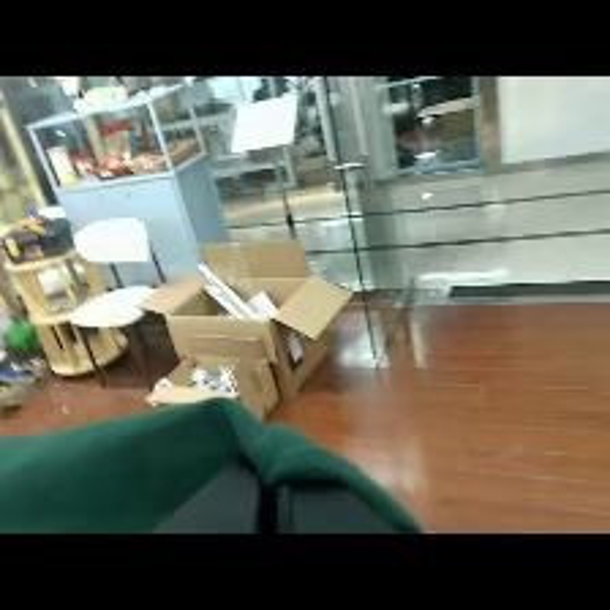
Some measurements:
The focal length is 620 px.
Please tell me the depth of point (262, 132) as seen from the camera.
(a) 2.3 m
(b) 4.6 m
(c) 1.6 m
(d) 3.2 m
-> d
What is the distance between the camera and point (556, 200)?
(a) 3.2 m
(b) 6.6 m
-> a
How far from the camera would you say point (592, 208) is?
(a) 1.5 m
(b) 3.2 m
(c) 6.5 m
(d) 13.5 m
-> b
